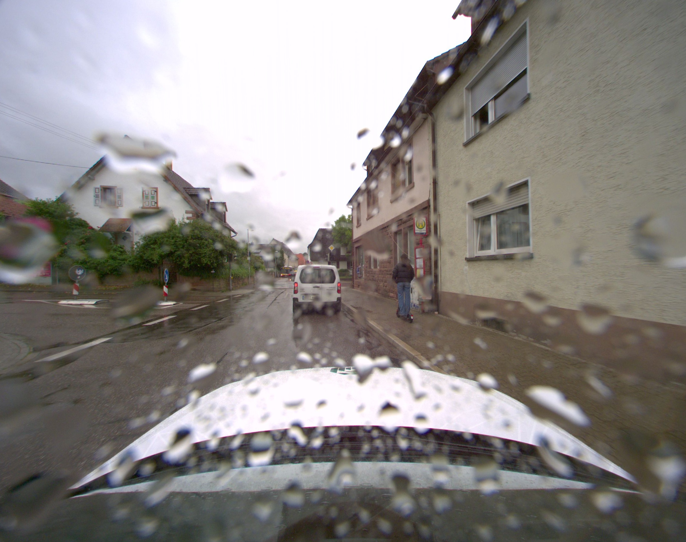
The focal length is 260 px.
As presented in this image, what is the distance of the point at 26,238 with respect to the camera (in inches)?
649

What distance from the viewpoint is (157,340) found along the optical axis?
11.7 m

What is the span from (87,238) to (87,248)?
860mm

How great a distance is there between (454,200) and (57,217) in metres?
25.6

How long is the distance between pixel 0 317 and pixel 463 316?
45.2 feet

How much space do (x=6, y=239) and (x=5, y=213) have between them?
4036 mm

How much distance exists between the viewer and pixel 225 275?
20161mm

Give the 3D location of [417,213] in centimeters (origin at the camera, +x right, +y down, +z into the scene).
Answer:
(250, -198, 924)

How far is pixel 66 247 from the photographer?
1695 cm

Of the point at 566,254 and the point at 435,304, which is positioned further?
the point at 435,304

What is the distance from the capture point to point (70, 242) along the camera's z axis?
56.5 feet

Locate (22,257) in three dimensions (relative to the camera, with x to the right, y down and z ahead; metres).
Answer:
(-21.30, -0.77, 16.79)

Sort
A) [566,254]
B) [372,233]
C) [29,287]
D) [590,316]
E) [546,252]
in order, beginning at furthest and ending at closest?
[29,287] → [372,233] → [546,252] → [566,254] → [590,316]

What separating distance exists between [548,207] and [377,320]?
465 centimetres

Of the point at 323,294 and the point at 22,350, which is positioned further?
the point at 323,294

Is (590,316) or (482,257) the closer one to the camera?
(590,316)

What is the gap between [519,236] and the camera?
559 cm

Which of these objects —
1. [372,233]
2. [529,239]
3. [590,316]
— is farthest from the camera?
[372,233]

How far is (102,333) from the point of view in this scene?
266 inches

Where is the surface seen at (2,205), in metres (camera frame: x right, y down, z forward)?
(-27.04, -4.95, 20.12)

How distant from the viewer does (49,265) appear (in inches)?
671

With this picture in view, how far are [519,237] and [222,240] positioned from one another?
19.0m

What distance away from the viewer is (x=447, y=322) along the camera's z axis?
674cm
